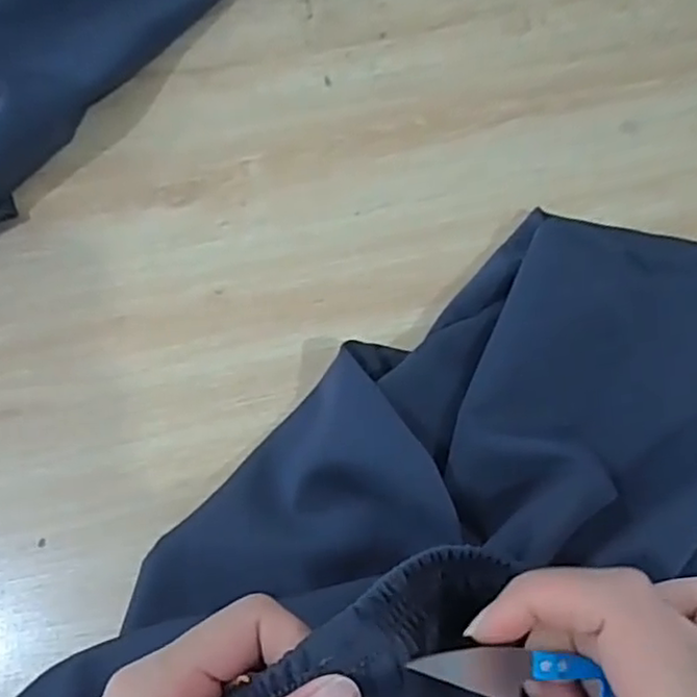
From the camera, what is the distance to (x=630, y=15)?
0.48 meters

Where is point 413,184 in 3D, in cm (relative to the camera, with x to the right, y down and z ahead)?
(3.6, -9.0, 43.6)

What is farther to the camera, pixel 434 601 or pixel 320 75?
pixel 320 75

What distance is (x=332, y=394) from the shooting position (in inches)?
14.03

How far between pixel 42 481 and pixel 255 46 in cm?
28.7

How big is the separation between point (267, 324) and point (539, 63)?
0.23 metres

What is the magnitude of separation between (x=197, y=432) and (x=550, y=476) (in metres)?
0.18

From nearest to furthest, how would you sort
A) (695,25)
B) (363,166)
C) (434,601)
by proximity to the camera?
(434,601) < (363,166) < (695,25)

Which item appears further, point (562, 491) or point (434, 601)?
point (562, 491)

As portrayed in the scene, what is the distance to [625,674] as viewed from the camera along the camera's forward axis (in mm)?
167

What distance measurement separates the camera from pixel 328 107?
1.484ft

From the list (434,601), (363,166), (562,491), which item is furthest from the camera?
(363,166)

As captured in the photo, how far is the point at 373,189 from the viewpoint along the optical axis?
1.426 feet

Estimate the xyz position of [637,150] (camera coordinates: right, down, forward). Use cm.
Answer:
(16.5, -10.9, 44.7)

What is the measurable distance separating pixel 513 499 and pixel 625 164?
221mm

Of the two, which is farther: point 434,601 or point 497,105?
point 497,105

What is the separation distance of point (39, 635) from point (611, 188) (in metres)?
0.40

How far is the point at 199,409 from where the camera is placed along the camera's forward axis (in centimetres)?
38.4

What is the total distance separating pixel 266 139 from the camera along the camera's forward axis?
44.3cm

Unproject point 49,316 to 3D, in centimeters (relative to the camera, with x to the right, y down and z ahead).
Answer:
(-16.7, -1.6, 39.8)

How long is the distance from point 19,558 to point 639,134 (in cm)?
42.1

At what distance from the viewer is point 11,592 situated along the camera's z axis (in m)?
0.34

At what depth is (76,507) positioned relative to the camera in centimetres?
36.0
